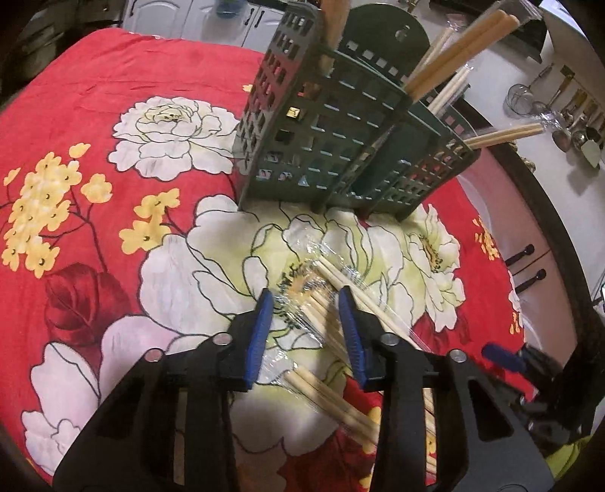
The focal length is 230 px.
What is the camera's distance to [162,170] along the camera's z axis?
0.415 feet

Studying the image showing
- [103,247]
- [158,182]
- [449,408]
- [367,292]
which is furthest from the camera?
[367,292]

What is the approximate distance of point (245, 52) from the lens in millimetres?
319

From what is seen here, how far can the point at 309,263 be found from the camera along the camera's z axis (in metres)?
0.140

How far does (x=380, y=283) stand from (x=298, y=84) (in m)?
0.134

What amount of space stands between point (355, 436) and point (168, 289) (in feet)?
0.407

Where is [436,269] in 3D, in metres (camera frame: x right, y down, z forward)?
(0.136, 0.029, 0.208)

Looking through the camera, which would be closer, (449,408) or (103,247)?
(449,408)

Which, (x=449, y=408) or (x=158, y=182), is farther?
(x=158, y=182)

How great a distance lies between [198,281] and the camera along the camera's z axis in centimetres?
10.2

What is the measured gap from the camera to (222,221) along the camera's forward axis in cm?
12.9

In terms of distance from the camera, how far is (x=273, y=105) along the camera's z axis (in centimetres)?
9.9

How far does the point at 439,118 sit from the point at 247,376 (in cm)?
25.2

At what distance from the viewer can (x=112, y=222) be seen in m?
0.096

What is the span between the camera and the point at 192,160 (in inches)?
5.52

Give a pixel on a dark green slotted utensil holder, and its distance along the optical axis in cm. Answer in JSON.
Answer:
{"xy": [321, 143], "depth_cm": 12.1}

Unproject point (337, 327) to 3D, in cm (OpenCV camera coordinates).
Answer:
(2.0, 4.9, 12.5)

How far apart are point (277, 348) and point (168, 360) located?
53 millimetres
